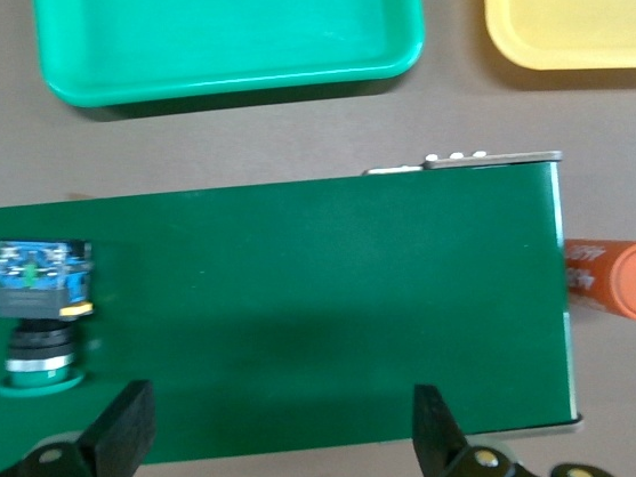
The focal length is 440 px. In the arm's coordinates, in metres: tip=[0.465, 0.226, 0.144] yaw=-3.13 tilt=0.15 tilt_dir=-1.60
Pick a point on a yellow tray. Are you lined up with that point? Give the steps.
Yellow tray: at (558, 13)
Where the gripper would land: (295, 348)
Gap right in the picture ≈ 0.189 m
Gap up in the picture ≈ 0.223 m
Picture right, in the arm's axes = (cos(yaw), sin(yaw)) = (cos(-3.13), sin(-3.13)) = (-1.000, -0.012)
Picture up, in the arm's axes = (-sin(yaw), cos(yaw)) = (0.012, -1.000)
Move = gap right × picture right + gap up × picture up = 0.189 × (-1.000, -0.012) + 0.223 × (0.012, -1.000) = (-0.186, -0.225) m
Target = tip + move = (0.465, 0.226) + (-0.186, -0.225) = (0.279, 0.001) m
Length of the move = √((-0.186)² + (-0.225)²) = 0.292 m
Lined up (within 0.02 m)? 0.292 ≥ 0.02, so no
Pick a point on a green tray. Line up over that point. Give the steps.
Green tray: at (135, 30)
Where the gripper would land: (295, 348)
Gap right in the picture ≈ -0.114 m
Gap up in the picture ≈ 0.210 m
Picture right, in the arm's axes = (cos(yaw), sin(yaw)) = (cos(-3.13), sin(-3.13)) = (-1.000, -0.012)
Picture up, in the arm's axes = (-sin(yaw), cos(yaw)) = (0.012, -1.000)
Move = gap right × picture right + gap up × picture up = -0.114 × (-1.000, -0.012) + 0.210 × (0.012, -1.000) = (0.117, -0.209) m
Target = tip + move = (0.465, 0.226) + (0.117, -0.209) = (0.582, 0.017) m
Length of the move = √(0.117² + (-0.209)²) = 0.240 m
Already lined up (within 0.02 m)? 0.240 ≥ 0.02, so no
